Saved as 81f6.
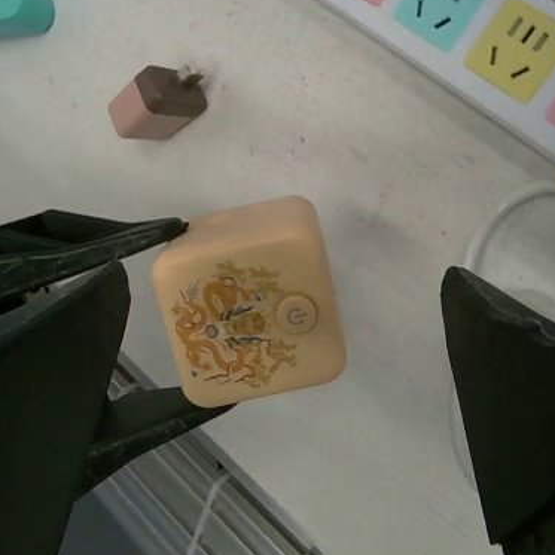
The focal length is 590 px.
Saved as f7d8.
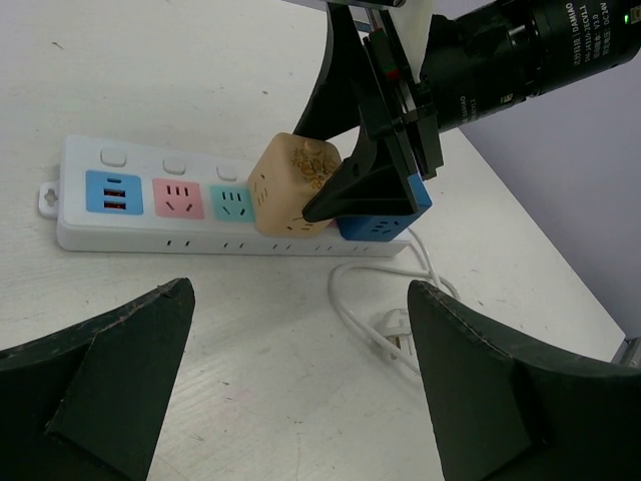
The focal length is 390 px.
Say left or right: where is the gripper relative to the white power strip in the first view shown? left
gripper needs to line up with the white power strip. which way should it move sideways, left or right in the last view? left
